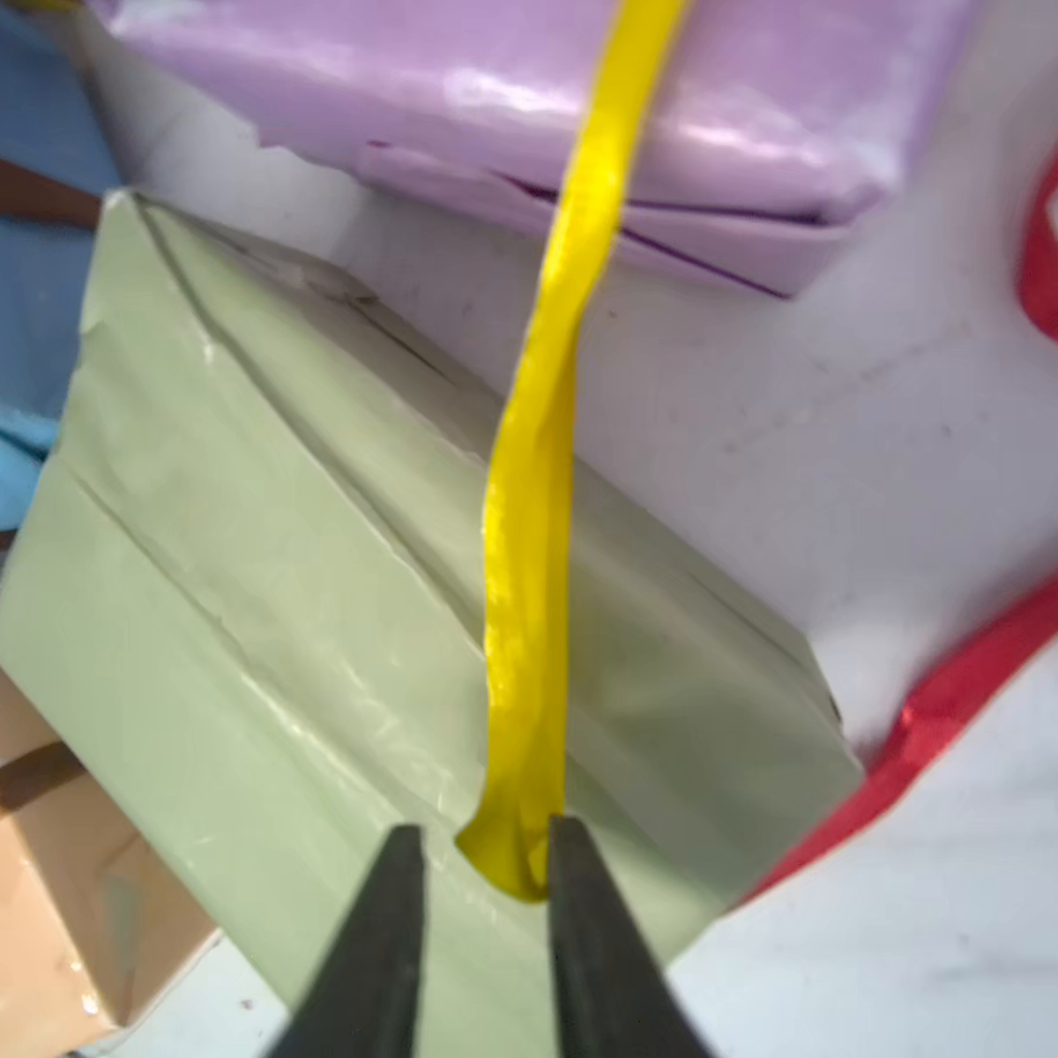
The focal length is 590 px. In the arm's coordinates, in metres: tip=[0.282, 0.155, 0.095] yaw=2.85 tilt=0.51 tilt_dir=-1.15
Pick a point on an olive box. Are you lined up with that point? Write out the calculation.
Olive box: pixel (285, 548)
Where the gripper would land: (580, 682)
Gap right in the picture: about -0.047 m
Gap up in the picture: about 0.042 m
Picture right, in the arm's axes = (cos(yaw), sin(yaw)) = (cos(2.85), sin(2.85)) = (-0.958, 0.287)
Picture up, in the arm's axes = (-sin(yaw), cos(yaw)) = (-0.287, -0.958)
Move = gap right * picture right + gap up * picture up = -0.047 * (-0.958, 0.287) + 0.042 * (-0.287, -0.958) = (0.033, -0.054) m
Target = tip + move = (0.282, 0.155) + (0.033, -0.054) = (0.315, 0.101) m
Distance to move = sqrt(0.033^2 + (-0.054)^2) = 0.063 m
Lined up (within 0.02 m)? 0.063 >= 0.02, so no
